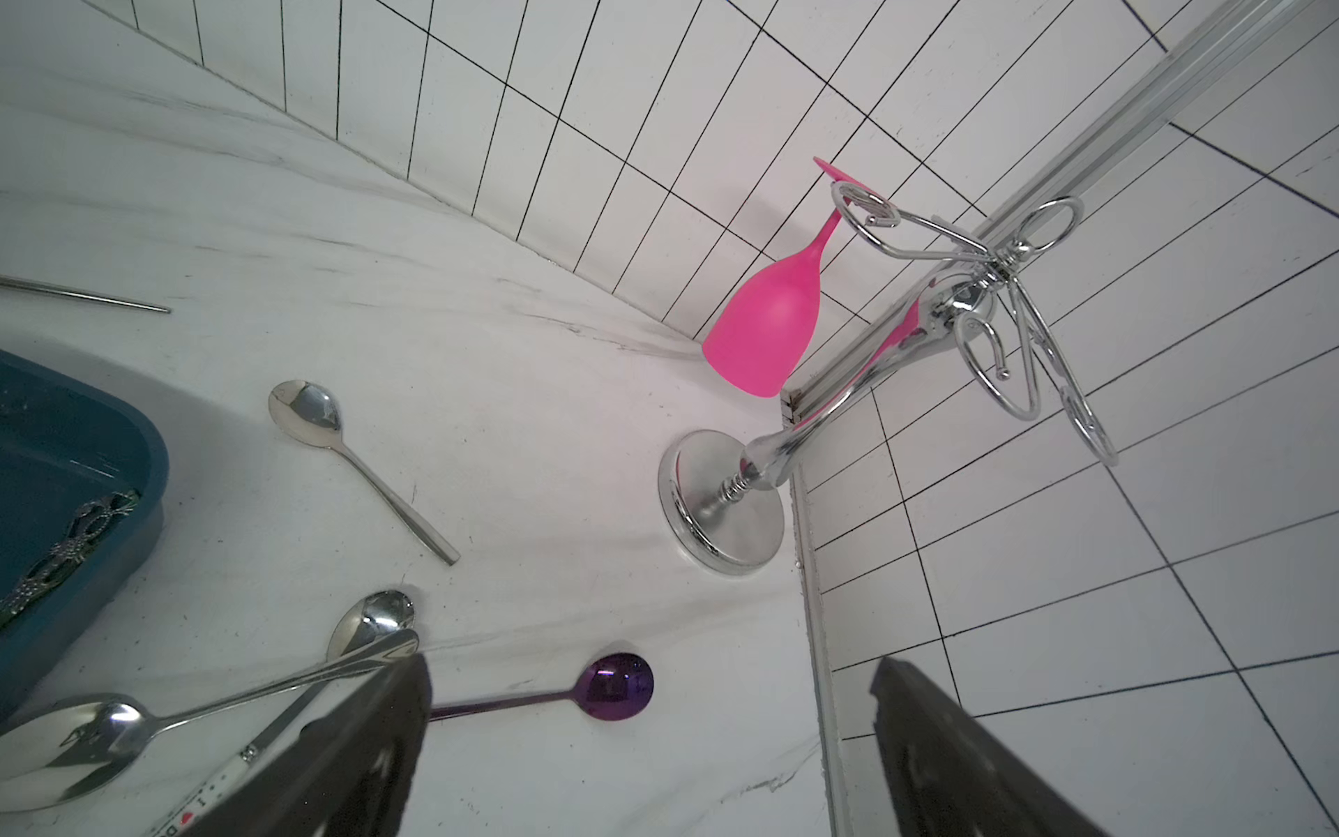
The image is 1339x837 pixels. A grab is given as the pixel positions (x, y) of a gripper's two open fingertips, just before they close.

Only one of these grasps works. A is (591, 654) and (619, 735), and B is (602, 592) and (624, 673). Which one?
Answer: A

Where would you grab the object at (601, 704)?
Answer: [[601, 642], [621, 740]]

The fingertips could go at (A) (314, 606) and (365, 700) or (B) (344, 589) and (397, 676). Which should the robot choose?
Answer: B

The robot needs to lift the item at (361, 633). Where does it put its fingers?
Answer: [[354, 590], [393, 672]]

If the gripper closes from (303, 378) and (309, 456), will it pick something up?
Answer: Yes

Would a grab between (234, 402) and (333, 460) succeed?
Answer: No

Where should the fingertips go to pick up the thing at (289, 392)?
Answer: [[248, 417], [352, 414]]

